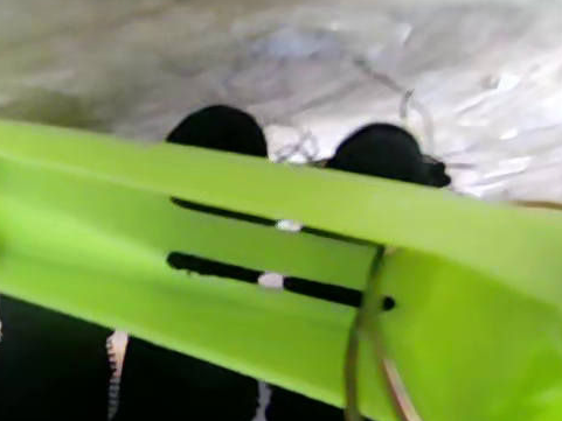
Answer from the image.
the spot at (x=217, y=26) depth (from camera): 0.084 meters.
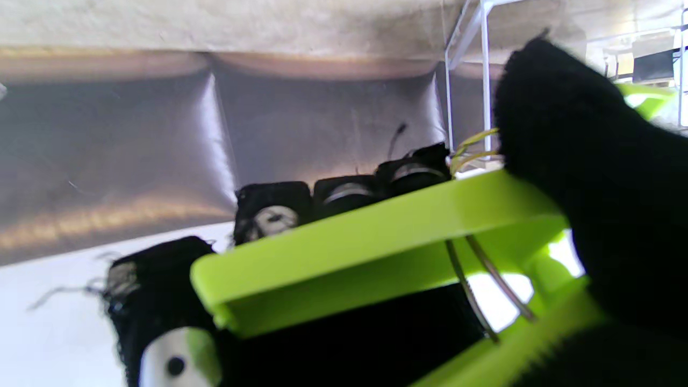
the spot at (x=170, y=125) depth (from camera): 0.375 meters.
